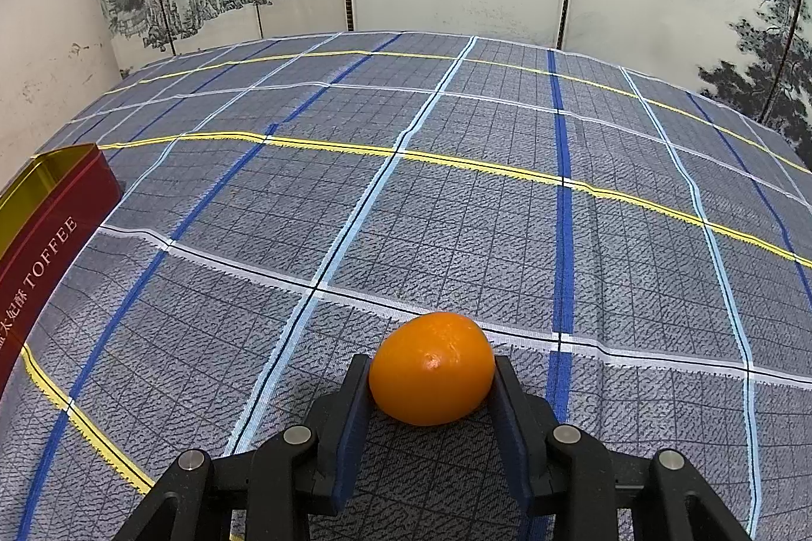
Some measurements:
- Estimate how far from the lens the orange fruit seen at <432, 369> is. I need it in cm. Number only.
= 9.6
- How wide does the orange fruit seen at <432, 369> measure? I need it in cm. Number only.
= 3.7
